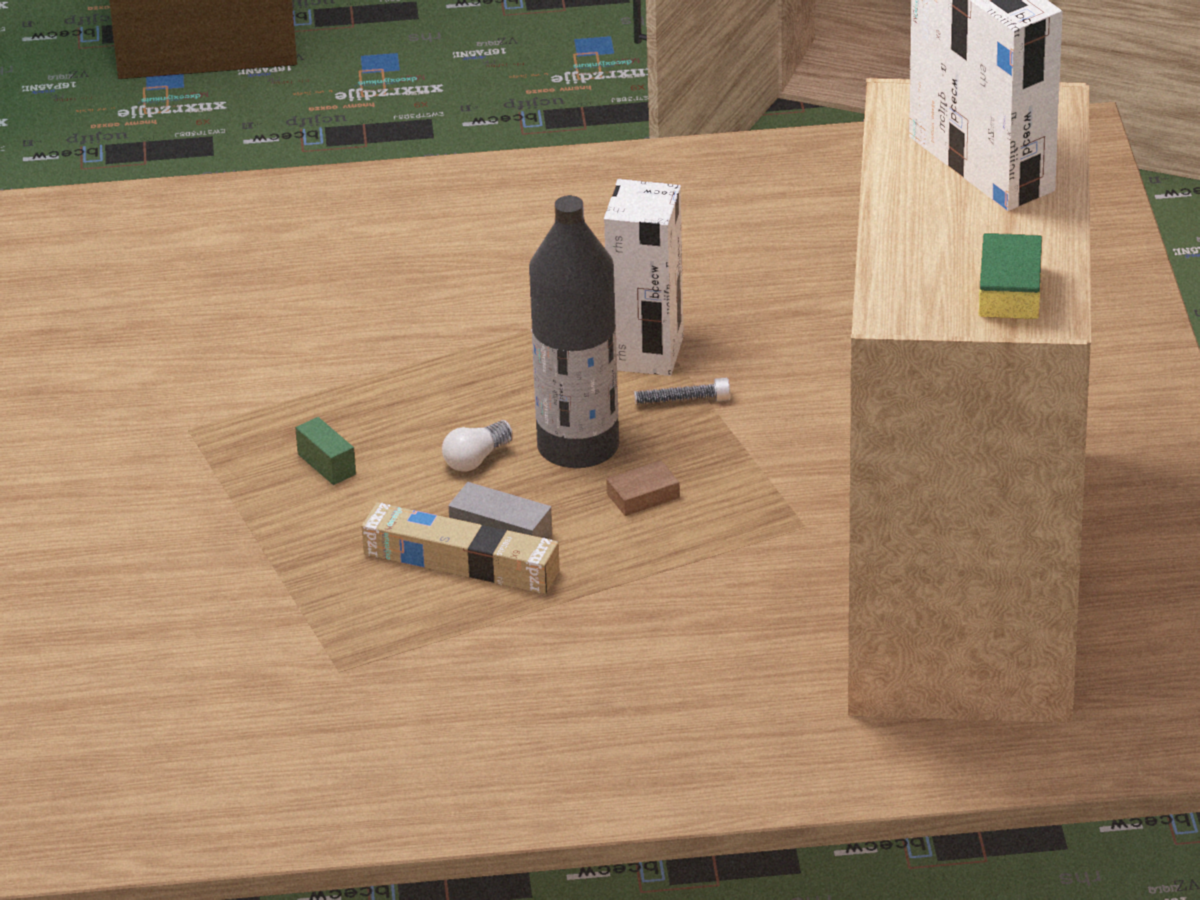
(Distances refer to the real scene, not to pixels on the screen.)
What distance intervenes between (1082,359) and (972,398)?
4.39 inches

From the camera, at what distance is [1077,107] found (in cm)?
454.6

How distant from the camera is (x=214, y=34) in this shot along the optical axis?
669.6cm

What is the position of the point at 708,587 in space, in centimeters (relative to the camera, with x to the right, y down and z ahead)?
(11.1, 14.1, 470.6)

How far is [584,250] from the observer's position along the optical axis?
4718mm

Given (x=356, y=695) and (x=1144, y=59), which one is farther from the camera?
(x=1144, y=59)

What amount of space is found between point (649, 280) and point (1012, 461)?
0.696 meters

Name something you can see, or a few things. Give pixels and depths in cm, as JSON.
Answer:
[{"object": "bulb", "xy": [474, 444], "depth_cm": 483.9}, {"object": "bottle", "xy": [574, 342], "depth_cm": 476.2}]

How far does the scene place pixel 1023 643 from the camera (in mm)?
4470

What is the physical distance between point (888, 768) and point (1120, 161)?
107.3cm

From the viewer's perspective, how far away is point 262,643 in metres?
4.656

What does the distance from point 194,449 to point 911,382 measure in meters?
0.957

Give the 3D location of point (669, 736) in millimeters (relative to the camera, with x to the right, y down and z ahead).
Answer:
(68, 282, 4529)

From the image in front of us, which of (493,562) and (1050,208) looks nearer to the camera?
(1050,208)

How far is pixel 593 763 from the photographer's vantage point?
4.501 m

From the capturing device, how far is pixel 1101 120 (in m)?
5.350

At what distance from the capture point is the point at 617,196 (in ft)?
16.089

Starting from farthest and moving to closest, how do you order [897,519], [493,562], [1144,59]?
1. [1144,59]
2. [493,562]
3. [897,519]
